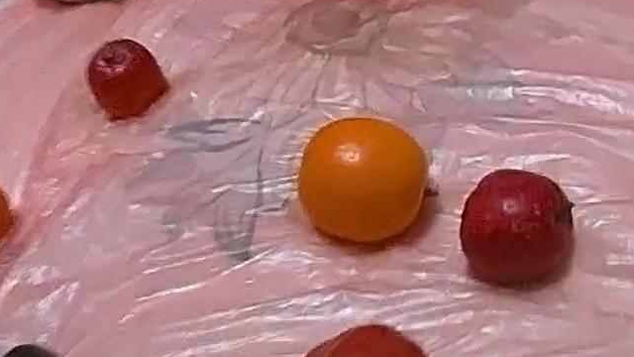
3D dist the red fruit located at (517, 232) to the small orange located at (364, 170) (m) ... 0.049
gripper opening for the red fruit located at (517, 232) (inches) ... 1.2
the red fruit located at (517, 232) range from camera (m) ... 0.160
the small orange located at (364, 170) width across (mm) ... 39
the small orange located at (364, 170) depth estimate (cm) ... 17.9
